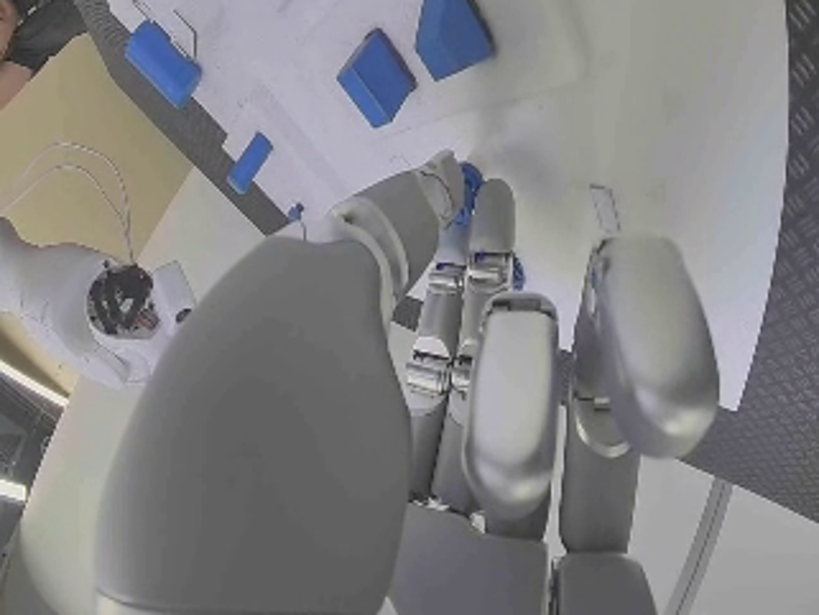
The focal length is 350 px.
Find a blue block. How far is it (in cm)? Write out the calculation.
Position in the image: (378, 80)
Endpoints: (356, 52), (399, 109)
Apparent size = √((399 − 356)² + (109 − 52)²) = 71 px
Actual size ≈ 2.1 cm
Depth = focal length × actual size ÷ apparent size = 350 × 2.1 ÷ 71 = 10.4 cm
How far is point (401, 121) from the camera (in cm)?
13.9
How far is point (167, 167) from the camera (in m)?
1.550
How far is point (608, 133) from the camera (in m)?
0.086
